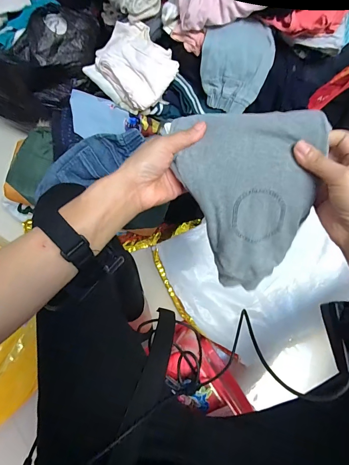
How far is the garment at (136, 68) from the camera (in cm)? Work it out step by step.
Endpoints: (147, 26), (101, 89)
Physical size: about 18.0 cm
Size in pixels = sqrt((147 - 101)^2 + (89 - 26)^2) = 78 px
Focal length: about 300 px
Distance = focal length * physical size / size in pixels = 300 * 18.0 / 78 = 69.2 cm
